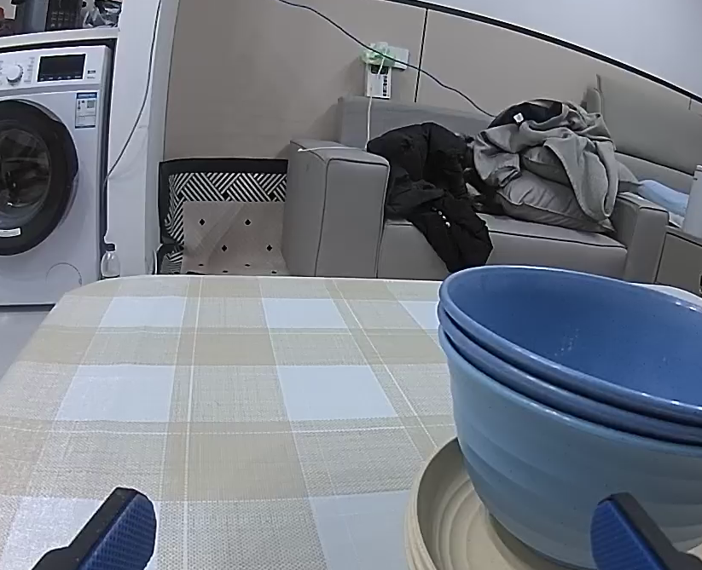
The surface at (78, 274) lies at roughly 1.98 m from the camera.
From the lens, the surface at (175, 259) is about 2.63 m away.
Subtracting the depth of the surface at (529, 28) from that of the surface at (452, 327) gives -2.42 m.
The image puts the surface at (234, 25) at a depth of 2.25 m.
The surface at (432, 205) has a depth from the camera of 2.08 m.
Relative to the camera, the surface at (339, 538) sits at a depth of 0.29 m.
